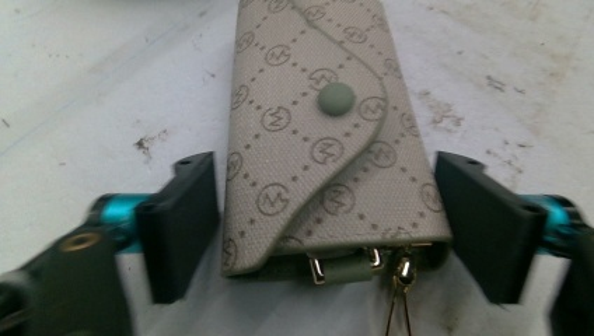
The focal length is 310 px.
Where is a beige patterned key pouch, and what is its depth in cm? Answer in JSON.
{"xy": [332, 205], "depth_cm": 7.7}
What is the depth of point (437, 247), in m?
0.076
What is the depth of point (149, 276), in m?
0.066
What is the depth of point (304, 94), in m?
0.088
